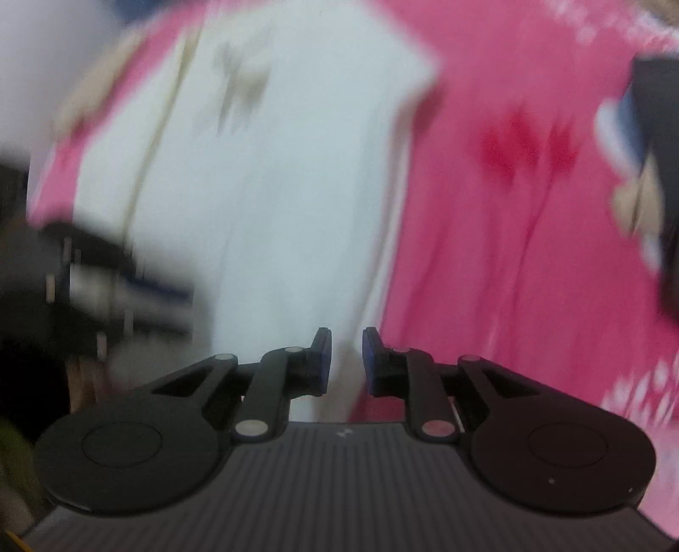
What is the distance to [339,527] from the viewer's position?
0.124 ft

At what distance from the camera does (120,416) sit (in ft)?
0.167

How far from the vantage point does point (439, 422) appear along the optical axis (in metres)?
0.058

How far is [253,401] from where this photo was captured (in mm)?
68

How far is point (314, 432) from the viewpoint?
0.058 meters

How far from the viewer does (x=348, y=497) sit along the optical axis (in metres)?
0.044

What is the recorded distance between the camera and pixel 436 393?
72 mm
